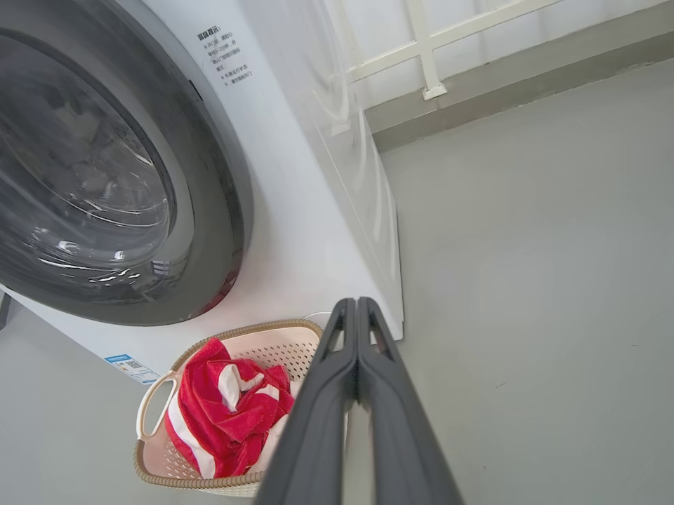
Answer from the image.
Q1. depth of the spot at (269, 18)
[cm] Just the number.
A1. 33.9

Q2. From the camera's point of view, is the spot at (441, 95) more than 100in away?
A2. No

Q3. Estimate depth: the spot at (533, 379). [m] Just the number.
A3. 0.470

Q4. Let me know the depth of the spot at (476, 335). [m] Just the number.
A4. 0.556

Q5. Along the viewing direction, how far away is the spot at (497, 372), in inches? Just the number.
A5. 19.6

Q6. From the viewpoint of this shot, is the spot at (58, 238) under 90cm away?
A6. Yes

